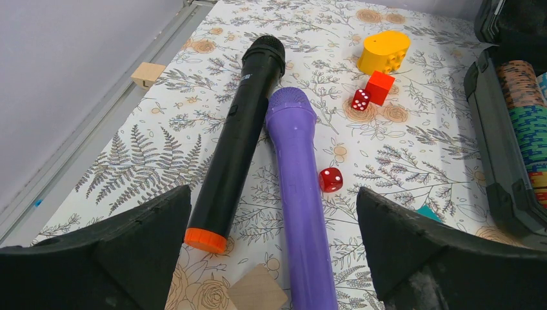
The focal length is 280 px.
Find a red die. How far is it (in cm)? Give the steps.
Location: (331, 180)
Endpoints: (328, 168), (333, 191)
Span in pixels = sqrt((333 - 328)^2 + (191 - 168)^2) = 24 px
Real span ≈ 2.1 cm
Distance = focal length * real span / span in pixels = 280 * 2.1 / 24 = 24.5 cm
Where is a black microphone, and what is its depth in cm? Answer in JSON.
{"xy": [242, 129], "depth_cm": 25.4}
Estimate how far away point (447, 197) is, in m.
0.26
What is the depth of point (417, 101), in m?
0.33
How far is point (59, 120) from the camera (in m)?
0.32
